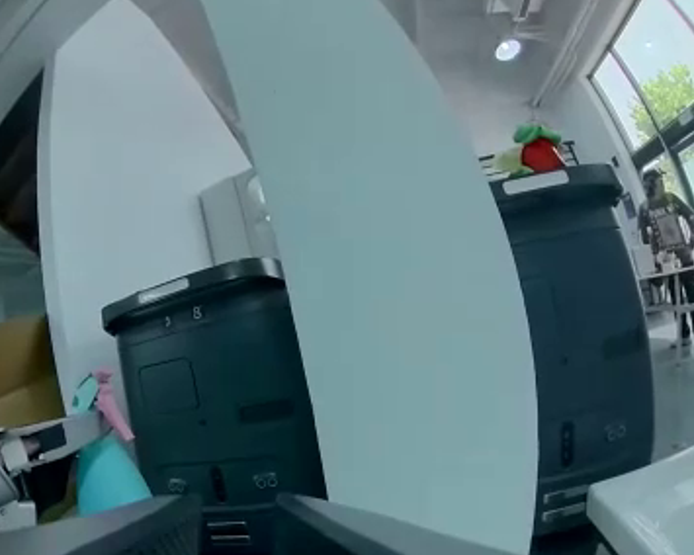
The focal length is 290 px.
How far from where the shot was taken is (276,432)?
549 millimetres

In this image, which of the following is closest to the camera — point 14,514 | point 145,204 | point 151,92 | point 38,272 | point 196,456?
point 14,514

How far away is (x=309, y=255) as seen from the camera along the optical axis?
29.7 centimetres

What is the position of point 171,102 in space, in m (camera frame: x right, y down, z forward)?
(-1.098, -1.301, 1.769)

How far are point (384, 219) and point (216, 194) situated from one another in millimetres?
1690

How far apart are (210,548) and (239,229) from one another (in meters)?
1.534

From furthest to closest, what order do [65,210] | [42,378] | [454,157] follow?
[65,210]
[42,378]
[454,157]

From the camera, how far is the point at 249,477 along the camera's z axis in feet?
1.712

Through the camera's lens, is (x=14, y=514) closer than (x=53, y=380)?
Yes

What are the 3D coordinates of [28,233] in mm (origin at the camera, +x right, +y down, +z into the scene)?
(-2436, -547, 1528)

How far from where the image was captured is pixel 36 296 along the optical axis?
2304 mm

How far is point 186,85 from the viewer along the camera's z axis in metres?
2.118

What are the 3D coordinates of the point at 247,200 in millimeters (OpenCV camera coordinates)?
(-548, -464, 1675)

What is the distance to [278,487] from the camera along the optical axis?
519mm

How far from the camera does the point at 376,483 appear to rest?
0.259 meters

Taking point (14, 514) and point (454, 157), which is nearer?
point (14, 514)

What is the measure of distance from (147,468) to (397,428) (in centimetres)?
67.9

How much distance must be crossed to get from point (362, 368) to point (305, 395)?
345 millimetres

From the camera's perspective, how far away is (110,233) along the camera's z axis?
0.915 meters

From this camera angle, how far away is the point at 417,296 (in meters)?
0.281

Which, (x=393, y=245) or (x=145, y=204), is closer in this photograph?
(x=393, y=245)

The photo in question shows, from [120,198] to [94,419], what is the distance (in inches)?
47.78

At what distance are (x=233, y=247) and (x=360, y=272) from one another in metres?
1.491
